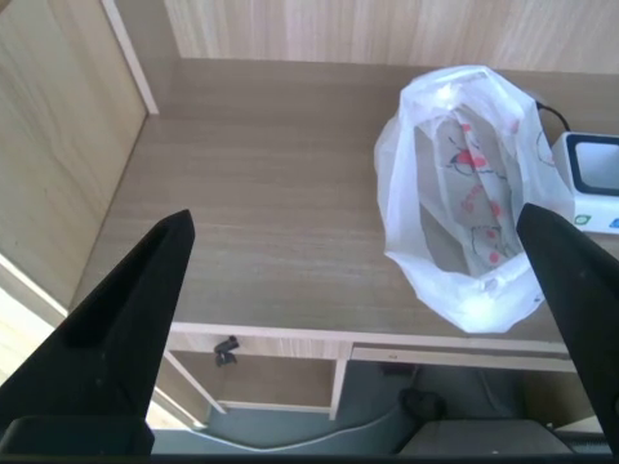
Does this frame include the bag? yes
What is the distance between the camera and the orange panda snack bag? not visible
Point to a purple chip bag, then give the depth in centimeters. no purple chip bag visible
